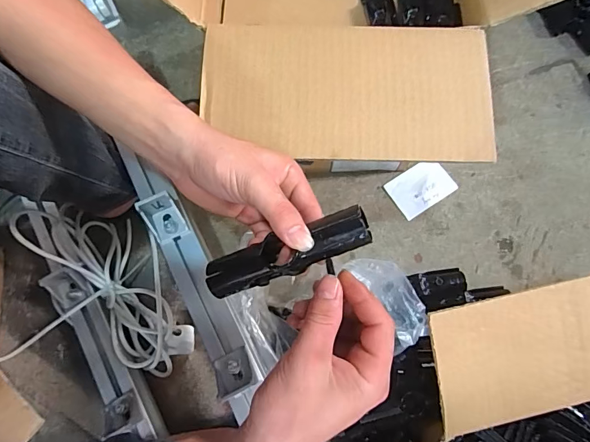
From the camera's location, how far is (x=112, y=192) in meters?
0.467

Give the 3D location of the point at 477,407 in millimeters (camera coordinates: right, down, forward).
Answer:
(176, 179, 372)

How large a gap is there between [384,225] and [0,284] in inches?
22.20

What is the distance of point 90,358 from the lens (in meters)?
0.527

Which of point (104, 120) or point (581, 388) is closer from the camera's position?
point (104, 120)

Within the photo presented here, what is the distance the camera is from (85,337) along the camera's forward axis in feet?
1.772

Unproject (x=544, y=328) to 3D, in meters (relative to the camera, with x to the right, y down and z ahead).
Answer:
(0.242, 0.104, 0.371)

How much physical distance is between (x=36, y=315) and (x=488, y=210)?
2.249 feet

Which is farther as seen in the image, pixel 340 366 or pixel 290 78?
pixel 290 78

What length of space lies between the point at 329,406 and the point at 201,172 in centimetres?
18.1

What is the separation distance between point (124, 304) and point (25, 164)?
269mm

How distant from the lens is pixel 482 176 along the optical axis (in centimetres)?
60.7

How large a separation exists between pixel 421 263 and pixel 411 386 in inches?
7.15

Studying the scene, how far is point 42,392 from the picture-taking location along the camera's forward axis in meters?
0.547

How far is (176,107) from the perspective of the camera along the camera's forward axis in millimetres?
301

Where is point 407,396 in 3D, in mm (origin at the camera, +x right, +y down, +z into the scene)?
(133, 206, 458)

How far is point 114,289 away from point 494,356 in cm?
46.5

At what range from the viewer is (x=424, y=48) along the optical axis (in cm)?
35.9

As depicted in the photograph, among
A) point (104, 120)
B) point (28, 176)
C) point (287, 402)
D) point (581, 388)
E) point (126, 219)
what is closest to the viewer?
point (287, 402)

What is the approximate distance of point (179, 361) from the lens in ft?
1.817

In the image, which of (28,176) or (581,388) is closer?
(28,176)

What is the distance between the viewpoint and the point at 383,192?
608 millimetres

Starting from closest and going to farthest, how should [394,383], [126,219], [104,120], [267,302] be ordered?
[104,120], [394,383], [267,302], [126,219]
